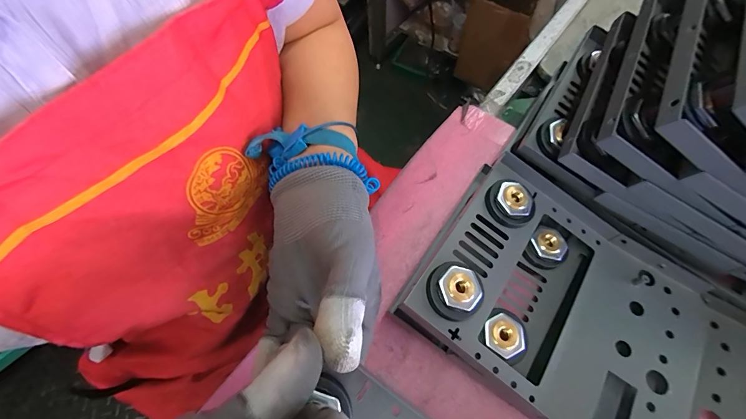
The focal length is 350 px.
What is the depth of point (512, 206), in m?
0.263
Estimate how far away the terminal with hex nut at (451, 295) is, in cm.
23.8
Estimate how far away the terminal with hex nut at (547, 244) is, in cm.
28.0
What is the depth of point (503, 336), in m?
0.238
